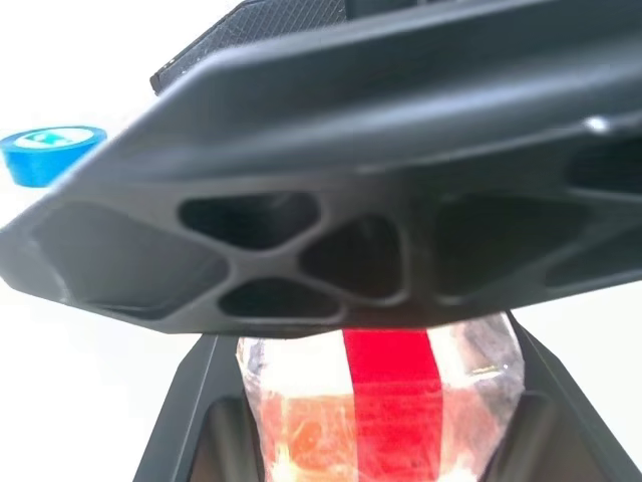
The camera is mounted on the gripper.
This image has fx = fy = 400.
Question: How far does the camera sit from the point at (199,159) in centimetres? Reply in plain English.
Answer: Approximately 5.3 cm.

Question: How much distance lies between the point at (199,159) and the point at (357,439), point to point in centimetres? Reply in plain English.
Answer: roughly 4.8 cm

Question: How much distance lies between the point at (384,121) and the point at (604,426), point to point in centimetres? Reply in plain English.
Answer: Around 5.5 cm.

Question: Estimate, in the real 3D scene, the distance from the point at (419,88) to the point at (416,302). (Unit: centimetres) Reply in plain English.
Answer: ~3.1 cm

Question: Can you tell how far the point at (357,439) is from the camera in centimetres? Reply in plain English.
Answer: About 6.1 cm from the camera.

